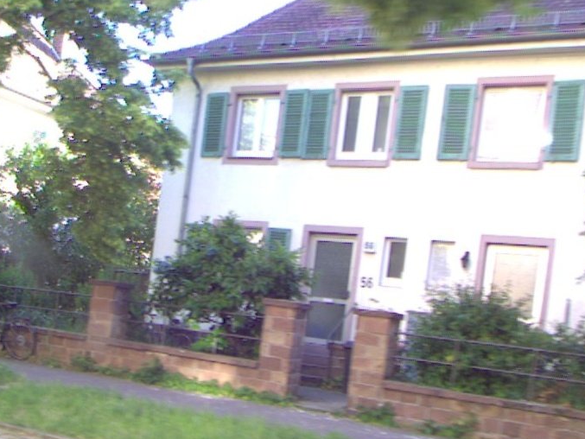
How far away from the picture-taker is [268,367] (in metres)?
12.9

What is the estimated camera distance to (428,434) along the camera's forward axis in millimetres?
11370

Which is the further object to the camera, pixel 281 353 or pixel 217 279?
pixel 217 279

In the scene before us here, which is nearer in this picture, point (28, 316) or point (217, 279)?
point (217, 279)

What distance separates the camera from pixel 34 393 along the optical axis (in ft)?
33.2

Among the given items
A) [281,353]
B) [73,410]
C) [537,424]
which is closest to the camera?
[73,410]

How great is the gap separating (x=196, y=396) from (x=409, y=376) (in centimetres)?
320

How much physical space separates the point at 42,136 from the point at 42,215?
578cm

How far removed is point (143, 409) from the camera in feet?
33.2

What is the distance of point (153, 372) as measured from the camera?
531 inches

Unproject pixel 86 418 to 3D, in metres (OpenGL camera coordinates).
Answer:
(-2.21, -2.04, -8.83)

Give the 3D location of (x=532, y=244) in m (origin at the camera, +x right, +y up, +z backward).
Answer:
(4.15, -0.46, -15.53)

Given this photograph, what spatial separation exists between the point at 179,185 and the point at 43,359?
18.4 feet

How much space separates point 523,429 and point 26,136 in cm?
1726

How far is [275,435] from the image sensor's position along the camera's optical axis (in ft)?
28.7

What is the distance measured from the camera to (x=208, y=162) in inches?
735

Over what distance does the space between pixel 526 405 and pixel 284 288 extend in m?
4.34

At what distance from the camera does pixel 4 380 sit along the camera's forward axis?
36.6ft

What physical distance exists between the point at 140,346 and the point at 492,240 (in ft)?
21.6

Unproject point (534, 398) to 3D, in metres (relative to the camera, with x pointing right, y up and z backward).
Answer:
(3.23, -2.33, -11.66)

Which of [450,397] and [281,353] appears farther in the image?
[281,353]

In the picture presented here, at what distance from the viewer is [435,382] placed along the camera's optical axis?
482 inches

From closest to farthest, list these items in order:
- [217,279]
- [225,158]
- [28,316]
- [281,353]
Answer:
[281,353]
[217,279]
[28,316]
[225,158]
